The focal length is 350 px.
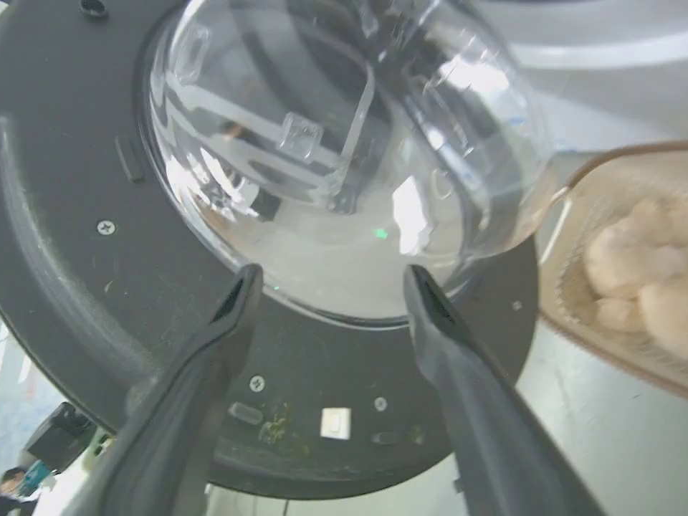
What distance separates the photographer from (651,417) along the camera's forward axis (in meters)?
0.457

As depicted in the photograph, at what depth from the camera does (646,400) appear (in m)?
0.466

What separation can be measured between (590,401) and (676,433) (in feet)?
0.342

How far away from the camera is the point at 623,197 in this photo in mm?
451

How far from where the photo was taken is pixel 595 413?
51.6 centimetres

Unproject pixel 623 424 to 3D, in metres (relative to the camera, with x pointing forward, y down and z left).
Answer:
(0.483, 0.223, -0.374)

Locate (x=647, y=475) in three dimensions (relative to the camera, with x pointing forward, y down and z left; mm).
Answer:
(444, 272, -379)

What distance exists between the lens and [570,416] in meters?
0.545

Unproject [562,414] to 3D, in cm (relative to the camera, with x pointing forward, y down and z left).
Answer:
(55.5, 24.0, -33.4)

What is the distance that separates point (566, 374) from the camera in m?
0.561

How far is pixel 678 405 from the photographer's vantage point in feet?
1.432

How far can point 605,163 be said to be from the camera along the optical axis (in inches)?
17.62

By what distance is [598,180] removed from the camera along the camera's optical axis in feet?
1.490
